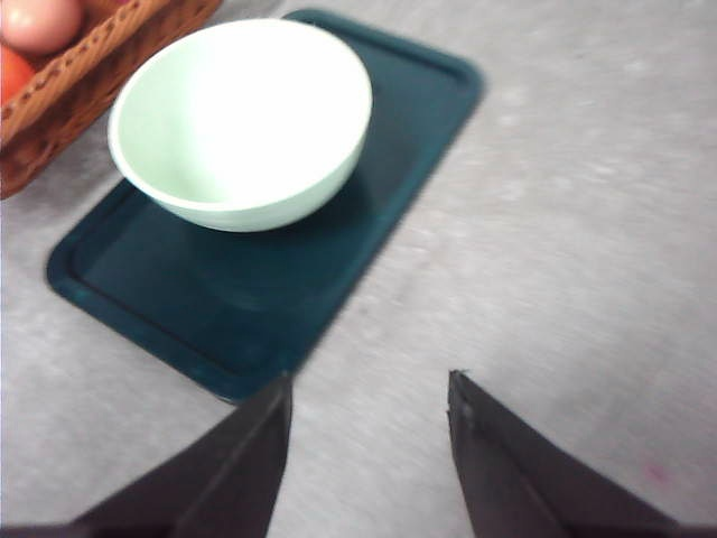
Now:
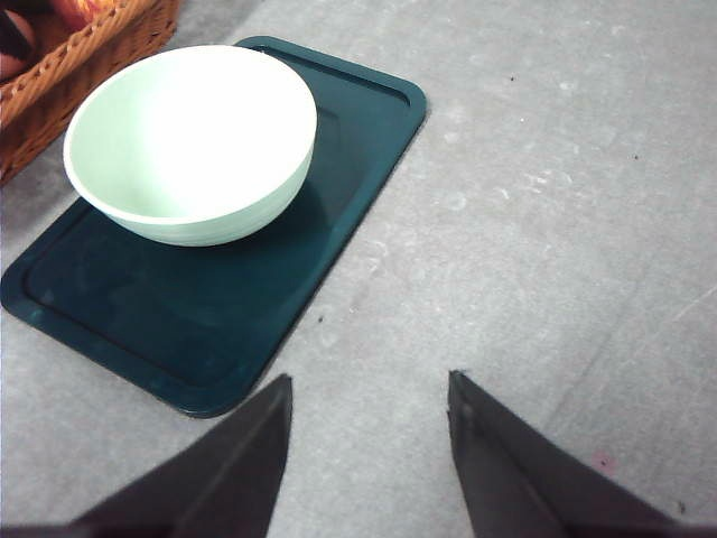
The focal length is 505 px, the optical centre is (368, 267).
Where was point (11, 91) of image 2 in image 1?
[59, 66]
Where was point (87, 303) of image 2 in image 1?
[131, 284]
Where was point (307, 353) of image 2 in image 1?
[349, 345]
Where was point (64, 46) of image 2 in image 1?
[111, 19]
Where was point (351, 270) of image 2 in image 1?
[396, 261]
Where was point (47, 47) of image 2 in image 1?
[94, 21]
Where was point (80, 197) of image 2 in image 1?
[124, 178]
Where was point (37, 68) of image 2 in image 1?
[84, 43]
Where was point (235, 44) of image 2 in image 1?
[284, 16]
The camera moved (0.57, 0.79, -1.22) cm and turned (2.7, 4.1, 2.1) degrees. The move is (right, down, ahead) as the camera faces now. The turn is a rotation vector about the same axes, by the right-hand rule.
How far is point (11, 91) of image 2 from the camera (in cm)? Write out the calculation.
Same point in image 1: (59, 66)
Lens distortion: small
Without the rotation = (59, 66) rotated by (-2.7, -4.1, -2.1) degrees = (6, 97)
Disparity in y = 97 - 91 = 6 px, too small to triangulate
Depth by eye ≈ 28.6 cm
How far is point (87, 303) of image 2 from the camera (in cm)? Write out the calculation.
Same point in image 1: (131, 284)
Lens distortion: small
Without the rotation = (131, 284) rotated by (-2.7, -4.1, -2.1) degrees = (86, 319)
Disparity in y = 319 - 303 = 16 px
Pixels from centre = 319 - 267 = 52 px
Depth = (focal length · move down - pixels from centre · move ahead) / disparity = (505 · 0.79 - 52 · (-1.22)) / 16 = (398.95 - (-63.44)) / 16 = 462.39 / 16 = 28.9 cm
